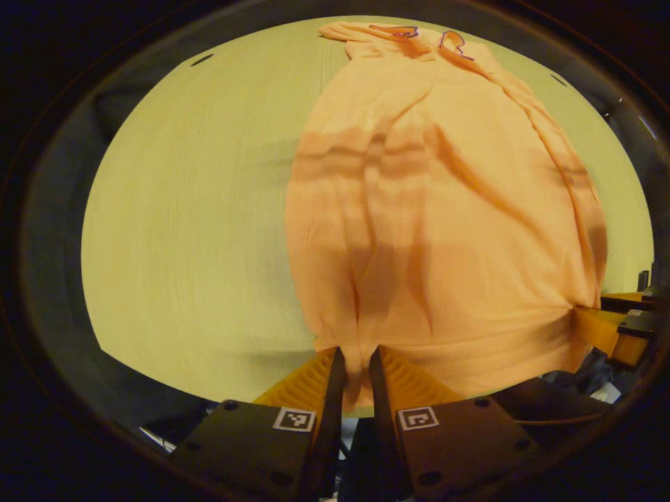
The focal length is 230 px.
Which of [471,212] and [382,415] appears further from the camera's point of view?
[471,212]

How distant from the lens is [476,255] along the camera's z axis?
13.1 centimetres

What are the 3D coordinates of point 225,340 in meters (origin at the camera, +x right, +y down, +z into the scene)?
(-0.099, 0.088, 0.165)

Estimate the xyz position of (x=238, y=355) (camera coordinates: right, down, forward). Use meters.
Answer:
(-0.087, 0.102, 0.162)

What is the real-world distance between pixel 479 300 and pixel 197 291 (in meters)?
0.228

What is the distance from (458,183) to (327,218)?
0.099 meters

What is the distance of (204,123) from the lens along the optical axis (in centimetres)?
19.0

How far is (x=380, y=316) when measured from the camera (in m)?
0.139

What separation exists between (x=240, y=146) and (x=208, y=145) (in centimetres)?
4.9

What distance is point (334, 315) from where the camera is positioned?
5.67 inches

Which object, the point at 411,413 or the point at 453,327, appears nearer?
the point at 411,413

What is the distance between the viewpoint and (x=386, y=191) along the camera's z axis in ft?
0.465

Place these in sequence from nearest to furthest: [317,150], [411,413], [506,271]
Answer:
[411,413] → [506,271] → [317,150]

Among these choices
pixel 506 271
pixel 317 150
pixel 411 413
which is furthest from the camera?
pixel 317 150

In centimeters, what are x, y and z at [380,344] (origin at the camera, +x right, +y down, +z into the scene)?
(3.0, 7.2, 13.6)

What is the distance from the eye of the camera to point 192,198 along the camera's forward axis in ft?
0.582

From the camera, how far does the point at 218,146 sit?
180 mm

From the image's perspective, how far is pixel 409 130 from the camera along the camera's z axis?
14.3 centimetres

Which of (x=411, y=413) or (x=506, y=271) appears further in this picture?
(x=506, y=271)

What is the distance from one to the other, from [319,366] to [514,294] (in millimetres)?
150

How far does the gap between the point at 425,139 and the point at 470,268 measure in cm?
11.5

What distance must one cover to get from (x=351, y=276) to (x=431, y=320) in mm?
65

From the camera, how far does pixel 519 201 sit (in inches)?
4.84
